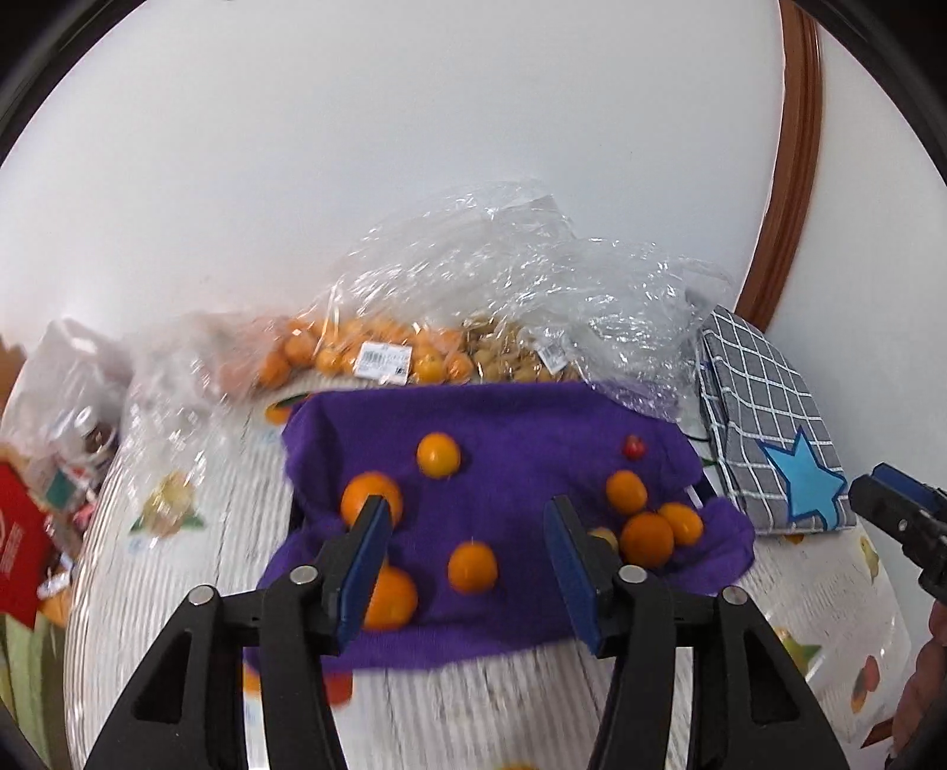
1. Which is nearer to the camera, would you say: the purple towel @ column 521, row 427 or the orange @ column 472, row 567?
The orange, it seems.
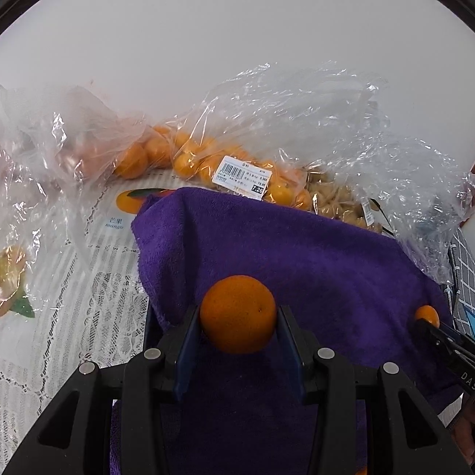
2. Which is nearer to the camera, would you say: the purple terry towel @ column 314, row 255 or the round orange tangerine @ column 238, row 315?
The round orange tangerine, it seems.
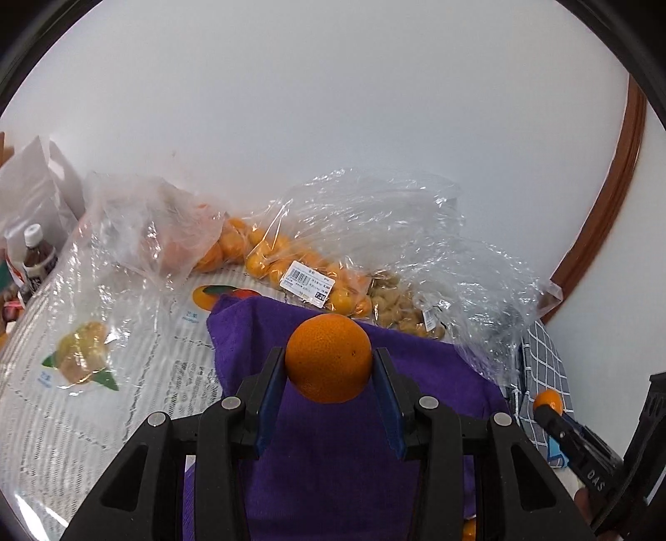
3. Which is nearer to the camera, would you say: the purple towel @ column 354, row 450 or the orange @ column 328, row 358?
The orange, it seems.
